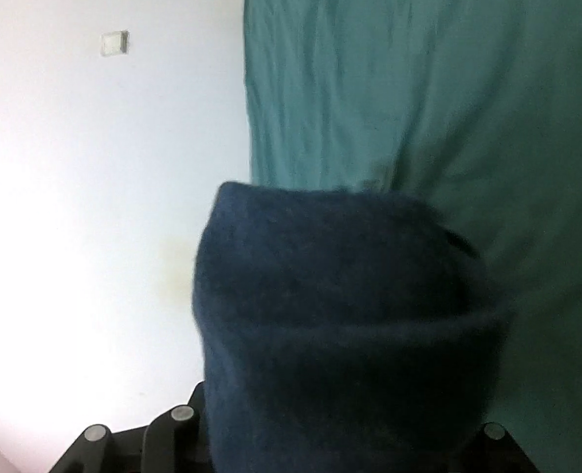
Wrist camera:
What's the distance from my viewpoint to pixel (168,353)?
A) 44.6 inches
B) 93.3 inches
A) 44.6 inches
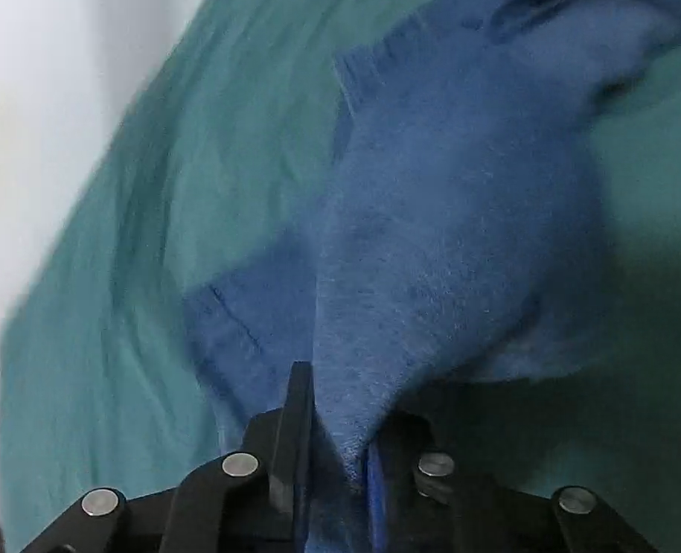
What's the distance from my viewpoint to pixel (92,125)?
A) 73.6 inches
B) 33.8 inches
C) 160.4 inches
B) 33.8 inches
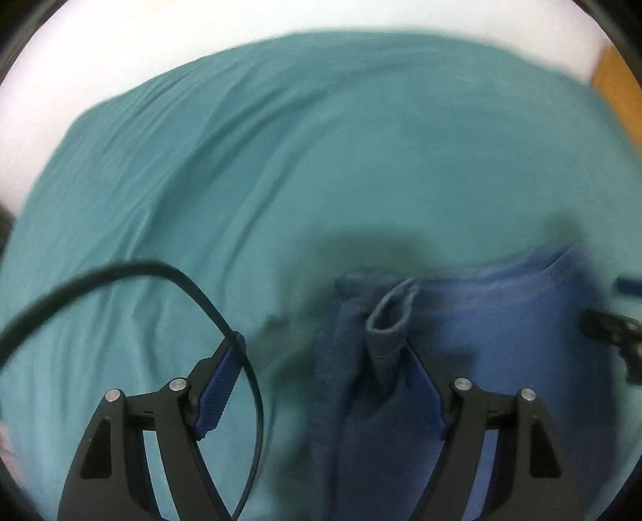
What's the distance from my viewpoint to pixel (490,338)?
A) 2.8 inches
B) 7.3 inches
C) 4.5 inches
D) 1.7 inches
C) 4.5 inches
